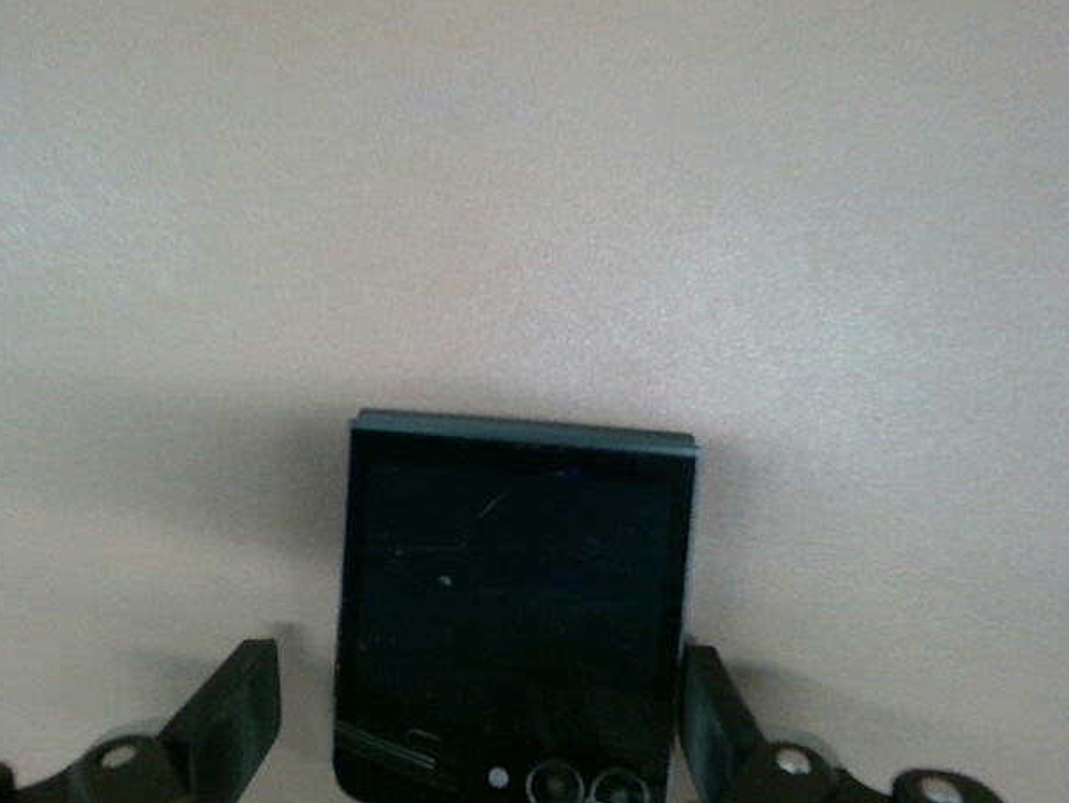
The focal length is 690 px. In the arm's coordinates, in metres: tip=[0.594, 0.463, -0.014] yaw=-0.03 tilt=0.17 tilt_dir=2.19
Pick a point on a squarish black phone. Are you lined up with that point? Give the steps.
Squarish black phone: at (514, 606)
Spot straight below the gripper: (485, 659)
Offset right in the image ≈ 0.010 m
Offset up in the image ≈ 0.020 m
Image right, in the arm's axes = (cos(yaw), sin(yaw)) = (cos(-0.03), sin(-0.03)) = (1.000, -0.030)
Image up, in the arm's axes = (-sin(yaw), cos(yaw)) = (0.030, 1.000)
Move = offset right × image right + offset up × image up = 0.010 × (1.000, -0.030) + 0.020 × (0.030, 1.000) = (0.011, 0.020) m
Target = tip + move = (0.594, 0.463) + (0.011, 0.020) = (0.605, 0.483) m
Length of the move = √(0.011² + 0.020²) = 0.023 m
Lined up (within 0.02 m)? 0.023 ≥ 0.02, so no
